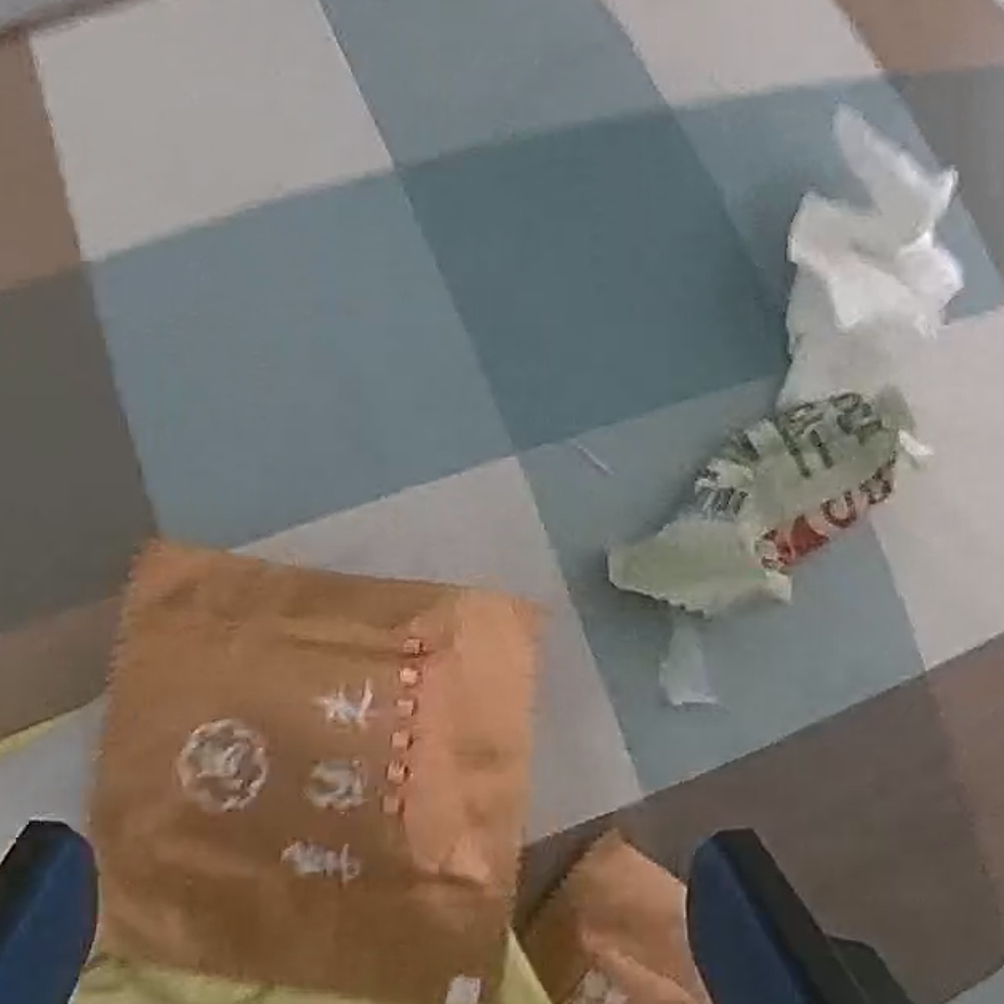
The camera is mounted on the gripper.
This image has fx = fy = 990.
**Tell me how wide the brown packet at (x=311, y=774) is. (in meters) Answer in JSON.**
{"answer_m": 0.062}

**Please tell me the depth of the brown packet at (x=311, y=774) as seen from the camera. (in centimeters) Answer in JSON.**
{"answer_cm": 13.4}

